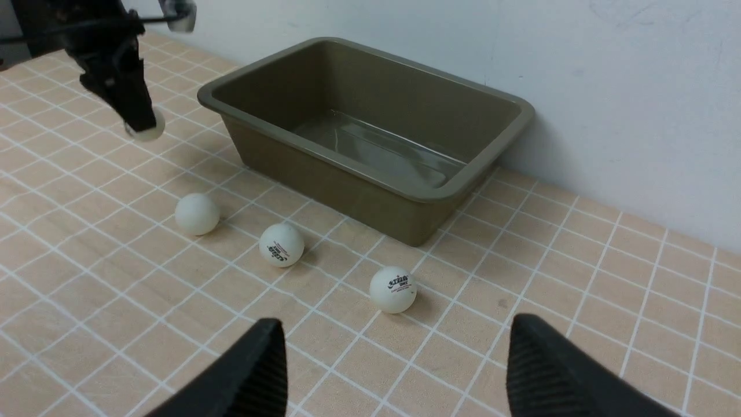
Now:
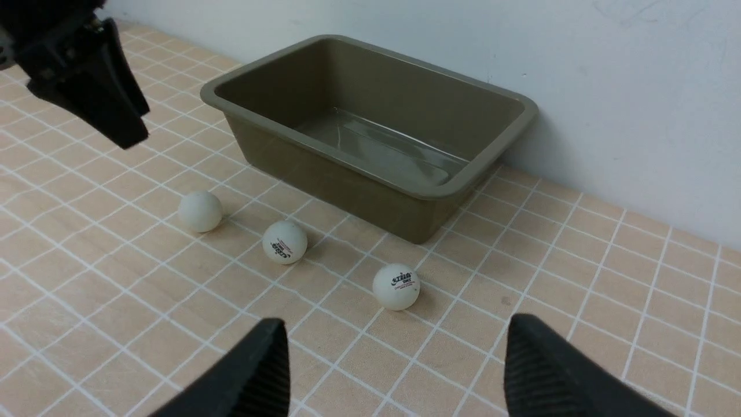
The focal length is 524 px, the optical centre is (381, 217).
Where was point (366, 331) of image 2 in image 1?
[363, 334]
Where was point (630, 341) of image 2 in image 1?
[626, 344]
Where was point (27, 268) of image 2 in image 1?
[23, 271]
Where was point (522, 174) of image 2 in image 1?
[519, 176]
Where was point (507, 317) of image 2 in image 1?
[505, 319]
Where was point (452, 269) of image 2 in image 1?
[449, 272]
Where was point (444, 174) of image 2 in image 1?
[442, 176]
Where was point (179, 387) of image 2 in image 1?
[174, 390]
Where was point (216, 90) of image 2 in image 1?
[214, 93]
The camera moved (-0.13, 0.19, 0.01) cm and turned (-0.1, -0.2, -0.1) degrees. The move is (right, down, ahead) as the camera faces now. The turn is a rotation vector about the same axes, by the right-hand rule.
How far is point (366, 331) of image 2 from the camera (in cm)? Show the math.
In image 1: (363, 334)
Lens distortion: small
Without the rotation = (363, 334) rotated by (0.1, 0.2, 0.1) degrees = (365, 333)
Shift in y = 333 - 331 = 2 px, too small to triangulate
Depth by eye ≈ 43.0 cm
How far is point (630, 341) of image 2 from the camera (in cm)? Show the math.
In image 1: (626, 344)
Lens distortion: small
Without the rotation = (626, 344) rotated by (0.1, 0.2, 0.1) degrees = (628, 344)
Shift in y = 344 - 341 = 3 px, too small to triangulate
Depth by eye ≈ 43.6 cm
